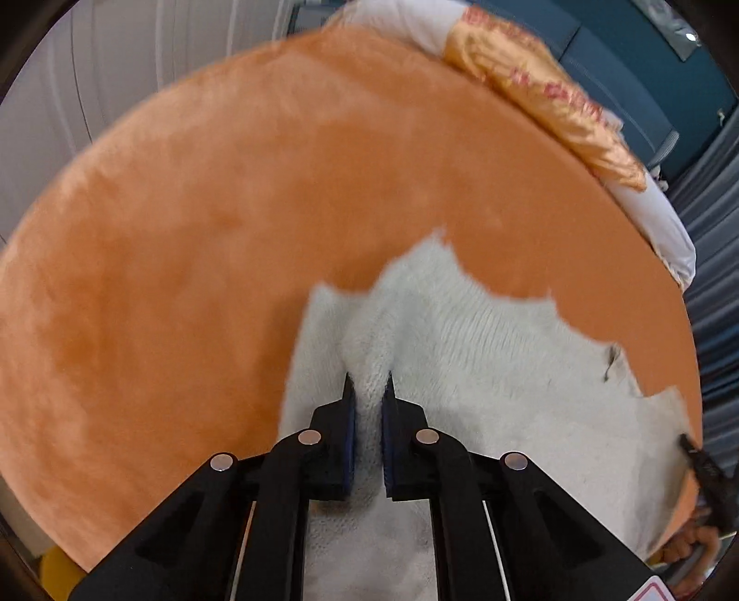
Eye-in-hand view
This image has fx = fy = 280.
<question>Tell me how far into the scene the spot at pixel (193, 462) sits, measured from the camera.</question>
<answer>Maybe 4.3 inches.</answer>
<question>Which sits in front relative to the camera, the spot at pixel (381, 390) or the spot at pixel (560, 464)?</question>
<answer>Pretty sure it's the spot at pixel (381, 390).</answer>
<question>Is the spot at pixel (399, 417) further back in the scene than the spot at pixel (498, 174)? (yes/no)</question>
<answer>No.</answer>
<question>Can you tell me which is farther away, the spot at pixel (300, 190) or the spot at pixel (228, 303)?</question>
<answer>The spot at pixel (300, 190) is more distant.</answer>
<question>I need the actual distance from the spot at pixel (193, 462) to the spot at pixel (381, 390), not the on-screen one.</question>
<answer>About 4.1 inches apart.</answer>
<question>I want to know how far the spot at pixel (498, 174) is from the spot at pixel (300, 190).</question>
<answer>Estimated: 10.7 inches.</answer>
